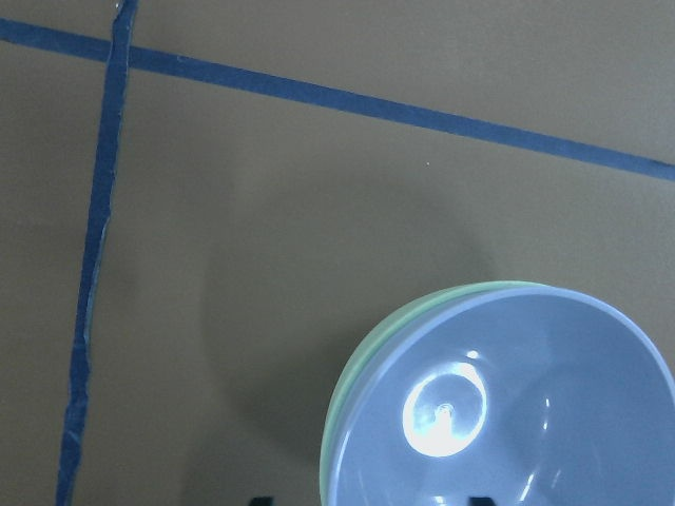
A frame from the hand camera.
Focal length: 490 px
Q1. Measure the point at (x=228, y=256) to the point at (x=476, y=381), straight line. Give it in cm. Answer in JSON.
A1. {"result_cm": 14.0}

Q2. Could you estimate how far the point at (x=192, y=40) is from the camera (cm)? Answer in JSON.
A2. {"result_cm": 22.5}

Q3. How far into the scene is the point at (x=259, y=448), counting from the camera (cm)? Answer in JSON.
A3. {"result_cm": 24.9}

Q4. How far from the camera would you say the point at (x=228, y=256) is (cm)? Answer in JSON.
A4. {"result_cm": 23.7}

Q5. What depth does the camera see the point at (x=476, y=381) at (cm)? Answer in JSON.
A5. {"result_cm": 25.2}

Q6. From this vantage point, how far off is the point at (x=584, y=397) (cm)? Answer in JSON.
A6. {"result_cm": 23.9}

